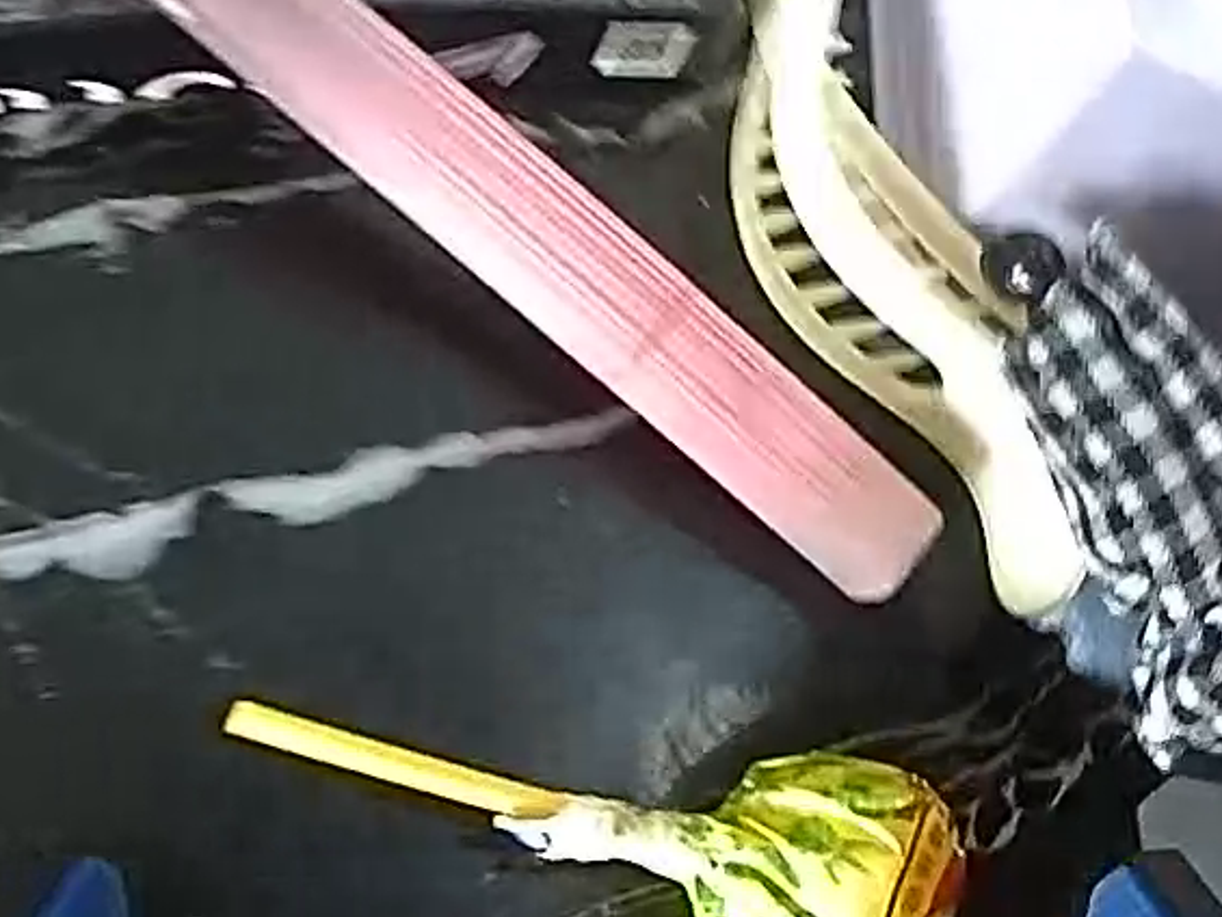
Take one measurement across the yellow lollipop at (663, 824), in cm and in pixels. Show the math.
Physical size ≈ 7.8 cm
Endpoints: (236, 703), (955, 908)
Size in pixels = √((955 - 236)² + (908 - 703)²) = 748 px
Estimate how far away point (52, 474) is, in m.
0.143
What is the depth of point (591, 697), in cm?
14.9
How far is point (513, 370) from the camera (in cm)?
16.0
